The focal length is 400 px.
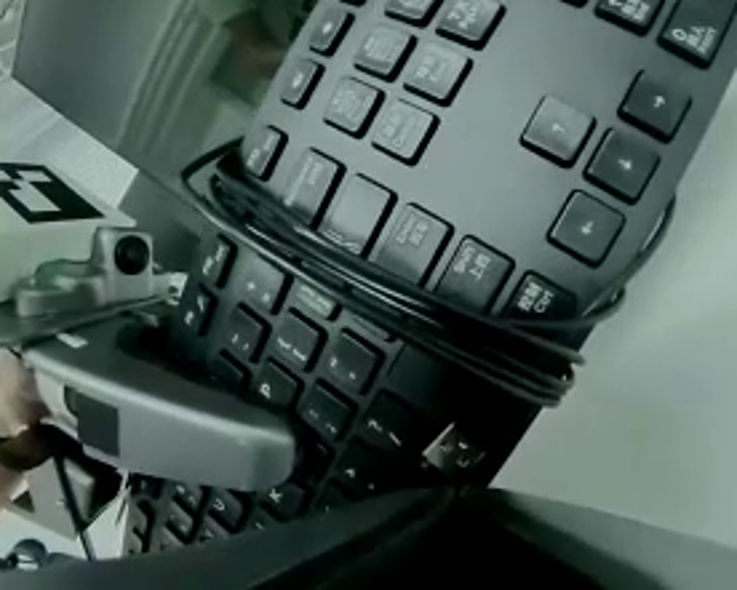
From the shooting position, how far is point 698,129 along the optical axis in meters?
0.077

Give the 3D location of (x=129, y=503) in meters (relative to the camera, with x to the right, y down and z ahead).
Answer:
(-0.119, 0.099, 0.178)

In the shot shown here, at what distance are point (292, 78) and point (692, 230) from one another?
17.8 cm

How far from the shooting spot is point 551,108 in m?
0.093

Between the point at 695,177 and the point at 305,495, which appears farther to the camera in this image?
the point at 695,177

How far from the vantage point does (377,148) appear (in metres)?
0.111

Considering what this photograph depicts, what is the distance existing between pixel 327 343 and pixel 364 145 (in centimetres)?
5.8

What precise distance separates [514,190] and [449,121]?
2.7 centimetres

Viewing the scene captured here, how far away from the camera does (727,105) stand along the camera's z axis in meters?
0.149

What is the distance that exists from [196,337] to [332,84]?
97mm

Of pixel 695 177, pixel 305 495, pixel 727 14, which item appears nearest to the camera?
pixel 727 14

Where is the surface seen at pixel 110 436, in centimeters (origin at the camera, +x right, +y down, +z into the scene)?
(-8.1, 4.3, 11.7)

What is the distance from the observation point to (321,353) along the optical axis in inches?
4.77

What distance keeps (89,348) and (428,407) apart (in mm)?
115

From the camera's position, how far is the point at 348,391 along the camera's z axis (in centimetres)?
11.8

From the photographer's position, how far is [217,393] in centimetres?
12.5

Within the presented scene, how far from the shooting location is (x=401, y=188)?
0.356ft

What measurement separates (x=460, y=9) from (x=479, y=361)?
0.103m

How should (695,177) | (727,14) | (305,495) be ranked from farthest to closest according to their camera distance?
(695,177) > (305,495) > (727,14)

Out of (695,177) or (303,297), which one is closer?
(303,297)

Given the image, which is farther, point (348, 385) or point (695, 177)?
point (695, 177)

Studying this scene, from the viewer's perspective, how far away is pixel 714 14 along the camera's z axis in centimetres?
7.1

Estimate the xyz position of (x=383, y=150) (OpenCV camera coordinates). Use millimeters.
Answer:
(3, -40, 110)
